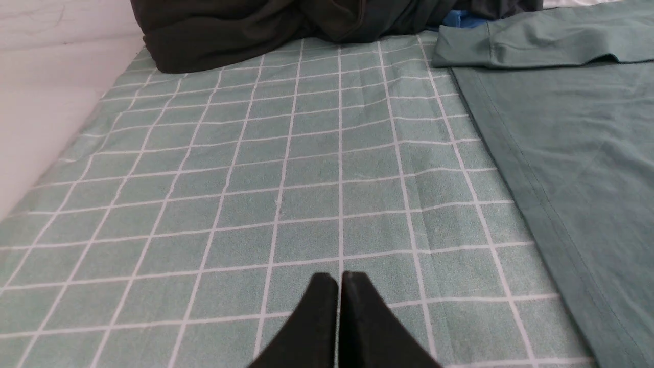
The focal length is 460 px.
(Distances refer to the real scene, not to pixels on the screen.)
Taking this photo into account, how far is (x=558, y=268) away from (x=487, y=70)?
0.852 feet

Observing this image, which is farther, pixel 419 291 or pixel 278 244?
pixel 278 244

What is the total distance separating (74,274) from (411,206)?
0.799 feet

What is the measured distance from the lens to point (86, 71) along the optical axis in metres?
0.68

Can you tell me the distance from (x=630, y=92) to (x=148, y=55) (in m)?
0.58

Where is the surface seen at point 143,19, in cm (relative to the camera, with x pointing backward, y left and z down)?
(-57.0, 22.8, -20.9)

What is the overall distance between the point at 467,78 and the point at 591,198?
19.5 centimetres

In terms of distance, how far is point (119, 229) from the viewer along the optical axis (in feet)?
1.18

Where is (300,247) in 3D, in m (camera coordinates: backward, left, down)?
(-0.316, 0.020, 0.039)

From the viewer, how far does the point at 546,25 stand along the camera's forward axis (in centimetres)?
52.0

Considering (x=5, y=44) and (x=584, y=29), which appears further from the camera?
(x=5, y=44)

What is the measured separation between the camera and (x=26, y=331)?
0.29 m

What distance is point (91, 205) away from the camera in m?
0.39

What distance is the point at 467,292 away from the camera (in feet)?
0.88

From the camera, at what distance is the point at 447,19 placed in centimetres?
55.0

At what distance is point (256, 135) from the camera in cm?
43.8

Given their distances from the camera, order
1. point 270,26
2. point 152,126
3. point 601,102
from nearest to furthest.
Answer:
1. point 601,102
2. point 152,126
3. point 270,26

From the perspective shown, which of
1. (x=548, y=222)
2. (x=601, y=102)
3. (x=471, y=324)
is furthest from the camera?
(x=601, y=102)

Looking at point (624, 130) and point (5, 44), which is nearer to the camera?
point (624, 130)

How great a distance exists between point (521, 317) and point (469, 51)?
321mm

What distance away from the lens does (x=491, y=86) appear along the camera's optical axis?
44.4cm

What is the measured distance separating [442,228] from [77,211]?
0.969 ft

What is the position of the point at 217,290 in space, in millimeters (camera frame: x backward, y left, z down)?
(-298, 72, 65)
